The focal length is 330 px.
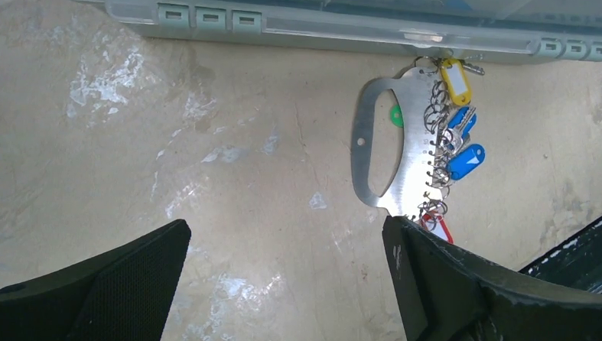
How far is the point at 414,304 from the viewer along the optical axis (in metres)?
0.111

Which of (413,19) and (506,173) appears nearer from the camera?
(413,19)

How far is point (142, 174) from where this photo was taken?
0.291 meters

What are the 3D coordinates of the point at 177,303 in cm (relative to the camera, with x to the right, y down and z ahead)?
(-11.3, 12.1, 30.1)

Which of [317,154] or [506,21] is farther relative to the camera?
[317,154]

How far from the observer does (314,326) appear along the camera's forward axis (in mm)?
321

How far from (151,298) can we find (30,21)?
0.290 meters

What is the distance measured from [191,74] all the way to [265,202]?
0.434ft

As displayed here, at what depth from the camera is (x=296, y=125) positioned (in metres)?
0.307

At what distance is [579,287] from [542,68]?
0.248 metres

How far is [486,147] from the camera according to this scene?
0.337 m

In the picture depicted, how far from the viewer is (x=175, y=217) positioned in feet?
0.972

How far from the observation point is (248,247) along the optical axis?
30.7cm

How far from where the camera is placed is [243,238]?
306 millimetres

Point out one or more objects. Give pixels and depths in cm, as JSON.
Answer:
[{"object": "keys", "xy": [465, 161], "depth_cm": 33.0}]

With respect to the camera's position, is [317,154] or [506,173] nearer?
[317,154]

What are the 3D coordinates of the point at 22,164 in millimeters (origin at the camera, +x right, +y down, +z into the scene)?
(-233, -5, 277)

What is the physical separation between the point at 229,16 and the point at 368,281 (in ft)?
0.870
